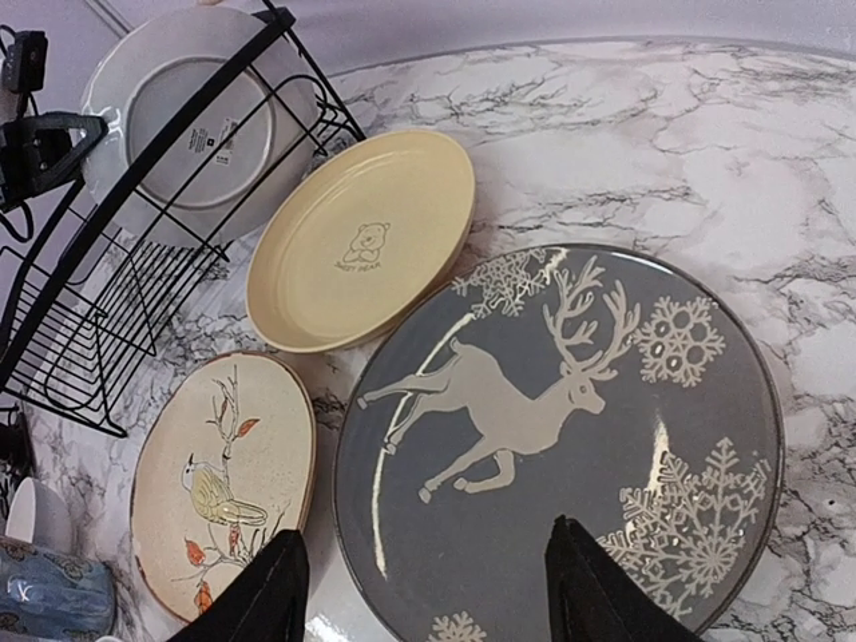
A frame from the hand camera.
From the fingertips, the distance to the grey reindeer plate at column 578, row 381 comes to 14 centimeters.
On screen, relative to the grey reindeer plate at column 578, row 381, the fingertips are lower.
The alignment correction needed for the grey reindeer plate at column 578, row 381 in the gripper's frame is 7 centimeters right and 3 centimeters down.
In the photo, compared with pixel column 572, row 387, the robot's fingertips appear lower.
